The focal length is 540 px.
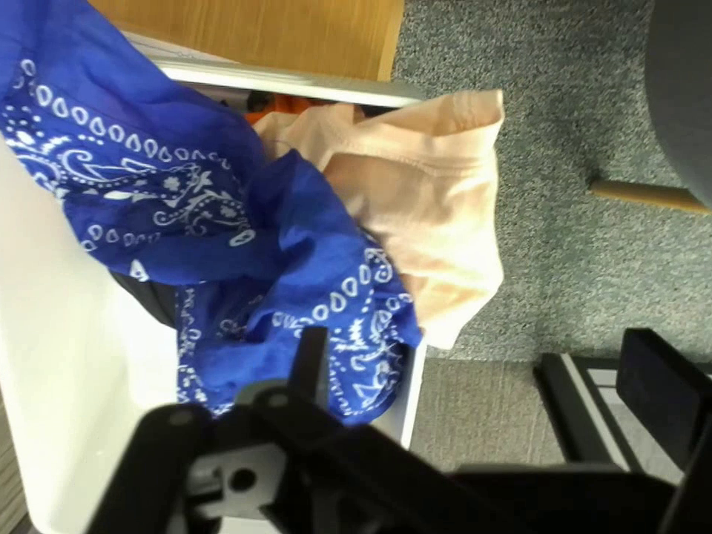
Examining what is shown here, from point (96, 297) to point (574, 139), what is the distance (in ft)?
3.05

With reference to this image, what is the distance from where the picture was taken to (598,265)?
46.29 inches

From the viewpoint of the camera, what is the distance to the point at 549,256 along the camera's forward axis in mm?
1177

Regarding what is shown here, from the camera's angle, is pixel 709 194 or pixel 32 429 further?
pixel 709 194

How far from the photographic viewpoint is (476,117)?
261 millimetres

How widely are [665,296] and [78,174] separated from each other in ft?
4.00

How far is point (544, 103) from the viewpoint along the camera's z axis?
3.476ft

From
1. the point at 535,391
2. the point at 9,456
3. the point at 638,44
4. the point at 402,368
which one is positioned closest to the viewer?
the point at 402,368

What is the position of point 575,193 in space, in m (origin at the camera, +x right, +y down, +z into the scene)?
(0.457, -0.152, 1.120)

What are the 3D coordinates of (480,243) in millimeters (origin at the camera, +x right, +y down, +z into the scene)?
(64, -12, 279)

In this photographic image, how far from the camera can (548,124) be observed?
1073mm

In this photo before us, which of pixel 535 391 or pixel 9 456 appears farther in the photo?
pixel 535 391

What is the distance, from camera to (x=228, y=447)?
10.9cm

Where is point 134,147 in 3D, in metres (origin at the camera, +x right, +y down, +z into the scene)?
(-0.123, -0.066, 0.308)

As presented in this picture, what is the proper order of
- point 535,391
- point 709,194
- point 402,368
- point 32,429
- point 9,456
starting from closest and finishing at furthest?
point 402,368 → point 32,429 → point 709,194 → point 9,456 → point 535,391

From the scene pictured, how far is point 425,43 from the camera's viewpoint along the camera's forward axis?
1040 mm

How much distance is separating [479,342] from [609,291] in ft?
1.02

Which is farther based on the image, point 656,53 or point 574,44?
point 574,44

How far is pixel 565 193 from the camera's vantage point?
1.12 meters

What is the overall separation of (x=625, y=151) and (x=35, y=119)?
1.07 m

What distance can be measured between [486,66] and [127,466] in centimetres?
107.9

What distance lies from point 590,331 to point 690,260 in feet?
0.85

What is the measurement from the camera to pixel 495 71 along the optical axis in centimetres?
104.6
